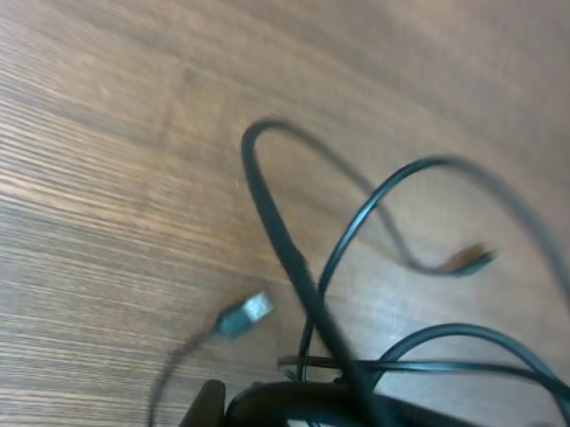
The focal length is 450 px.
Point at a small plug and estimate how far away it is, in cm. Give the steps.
Location: (238, 319)
Edges: (215, 331), (271, 303)
Apparent size = √((271 - 215)² + (331 - 303)²) = 63 px
Physical size ≈ 3.9 cm
Distance = focal length · physical size / apparent size = 450 · 3.9 / 63 = 27.9 cm
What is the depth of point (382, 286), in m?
0.311
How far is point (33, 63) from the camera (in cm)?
21.5
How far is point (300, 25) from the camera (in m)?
0.281
